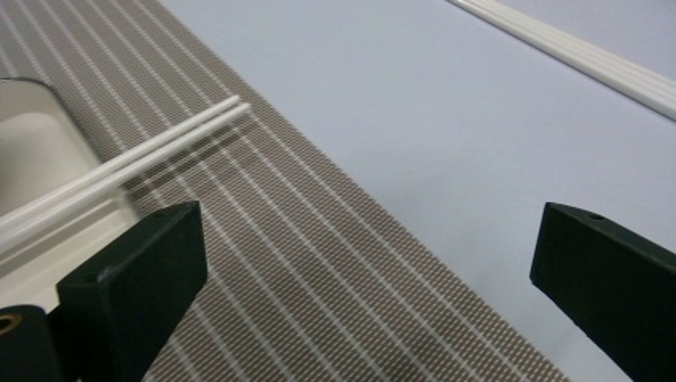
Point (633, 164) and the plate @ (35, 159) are 309 millimetres apart.
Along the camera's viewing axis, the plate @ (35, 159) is 172 millimetres out.
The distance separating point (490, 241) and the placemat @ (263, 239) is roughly 103 millimetres.
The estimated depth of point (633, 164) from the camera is 182 millimetres.
